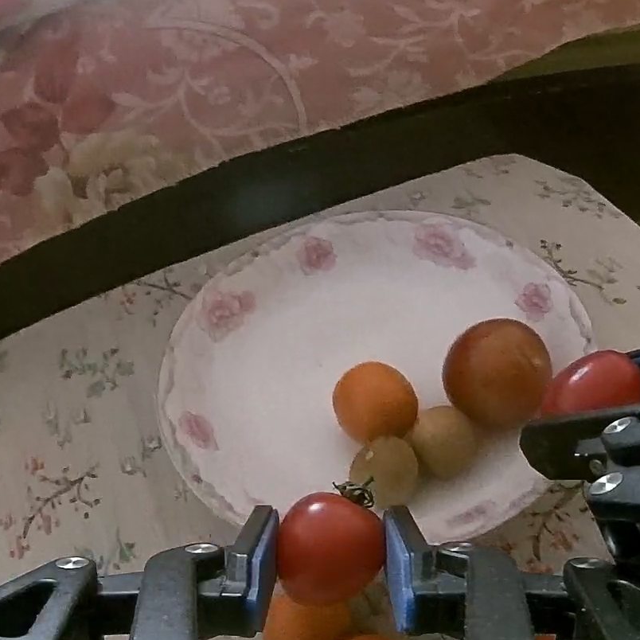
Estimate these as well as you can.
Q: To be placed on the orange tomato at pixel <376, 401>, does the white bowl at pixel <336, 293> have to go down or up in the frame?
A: down
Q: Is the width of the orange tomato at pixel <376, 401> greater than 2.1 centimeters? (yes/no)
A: yes
